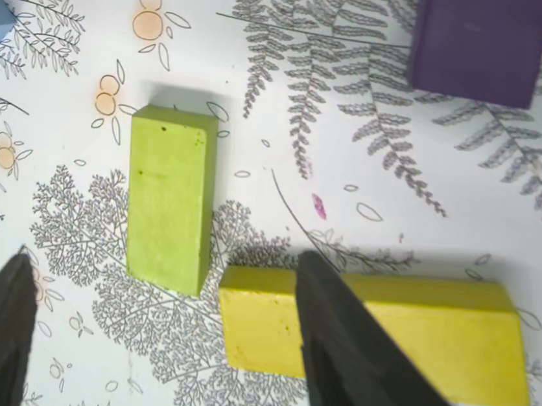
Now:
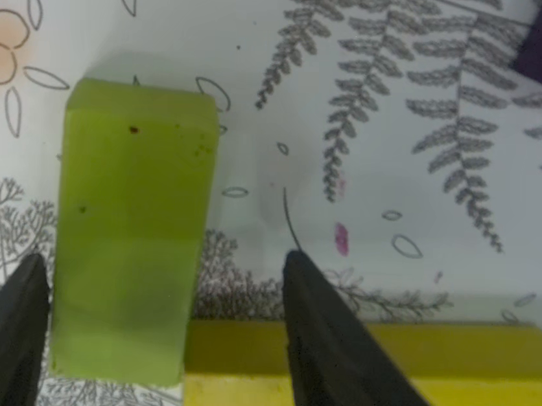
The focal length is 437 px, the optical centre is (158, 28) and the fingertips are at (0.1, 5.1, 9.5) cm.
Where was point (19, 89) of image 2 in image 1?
[118, 117]
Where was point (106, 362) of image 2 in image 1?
[159, 275]
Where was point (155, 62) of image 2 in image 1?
[184, 95]
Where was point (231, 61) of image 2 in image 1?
[224, 90]
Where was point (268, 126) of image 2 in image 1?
[254, 129]
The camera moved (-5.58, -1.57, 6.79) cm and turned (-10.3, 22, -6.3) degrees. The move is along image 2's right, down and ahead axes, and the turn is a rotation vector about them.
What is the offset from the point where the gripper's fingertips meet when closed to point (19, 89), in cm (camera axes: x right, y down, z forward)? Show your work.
Same point in image 1: (118, 117)
Lens distortion: small
With the camera's turn undone = (118, 117) rotated by (10.3, -22, 6.3) degrees = (-71, 27)
Shift in x = -71 − 19 = -90 px
Pixels from centre = -71 − 158 = -229 px
Depth = (focal length × move right − pixels from centre × move ahead) ÷ shift = (437 × (-5.58) − (-229) × 6.79) ÷ (-90) = (-2438.46 − (-1554.91)) ÷ (-90) = -883.55 ÷ (-90) = 9.8 cm
Right of the camera = (x − centre x) × depth ÷ focal length = (19 − 158) × 9.8 ÷ 437 = -3.1 cm
Down from the camera = (y − centre y) × depth ÷ focal length = (89 − 28) × 9.8 ÷ 437 = 1.4 cm
Offset = (right, down, depth) − fingertips = (-3.1, 1.4, 9.8) − (0.1, 5.1, 9.5) = (-3.2, -3.7, 0.3) cm
Between the fingers? no
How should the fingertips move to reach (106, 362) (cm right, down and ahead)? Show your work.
Same point in image 1: (159, 275)
Lens distortion: small
With the camera's turn undone = (159, 275) rotated by (10.3, -22, 6.3) degrees = (-34, 185)
Shift in y = 185 − 362 = -177 px
Pixels from centre = 185 − 28 = 157 px
Depth = (focal length × move down − pixels from centre × move ahead) ÷ shift = (437 × (-1.57) − 157 × 6.79) ÷ (-177) = (-686.09 − 1066.03) ÷ (-177) = -1752.12 ÷ (-177) = 9.9 cm
Right of the camera ≈ -1.2 cm
Down from the camera ≈ 7.1 cm
Offset = (right, down, depth) − fingertips = (-1.2, 7.1, 9.9) − (0.1, 5.1, 9.5) = (-1.3, 2.0, 0.4) cm
Between the fingers? no
